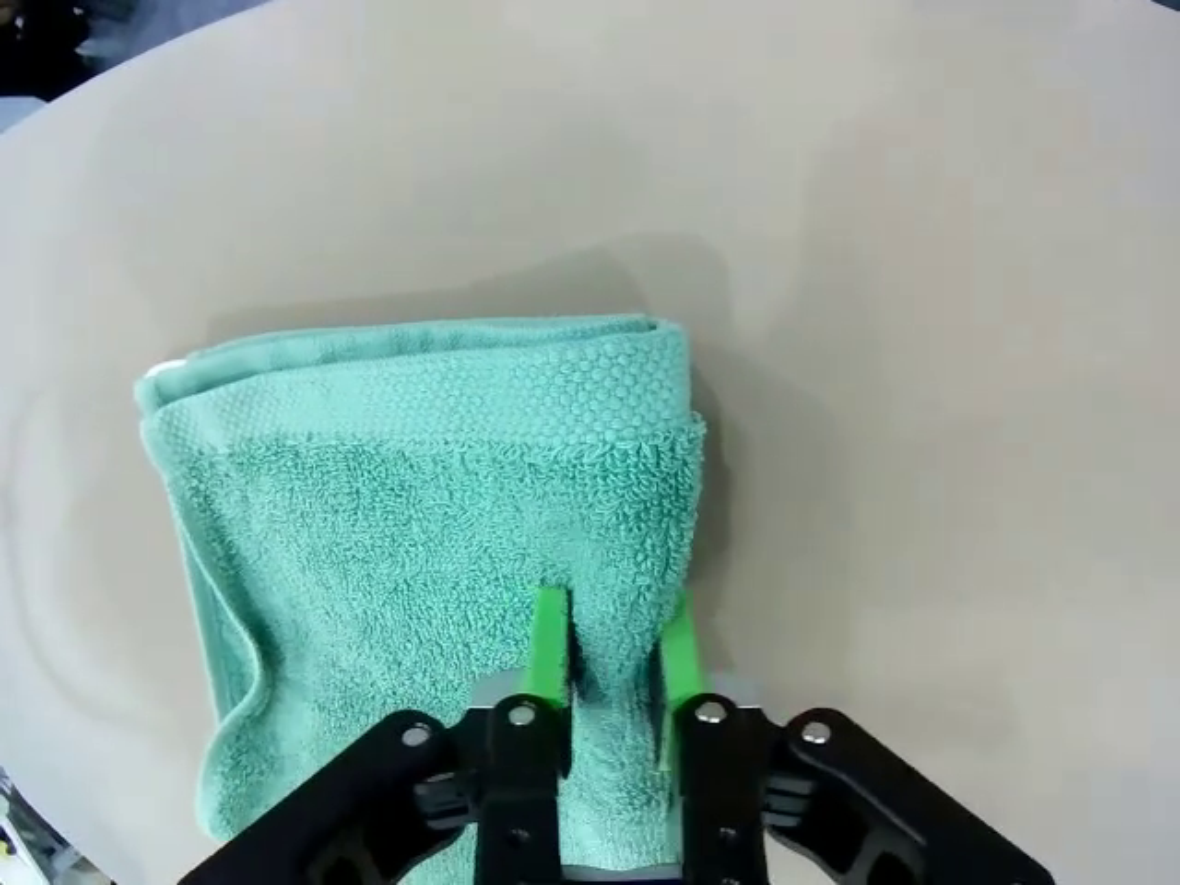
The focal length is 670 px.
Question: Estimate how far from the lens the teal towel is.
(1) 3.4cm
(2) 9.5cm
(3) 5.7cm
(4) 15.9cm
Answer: (4)

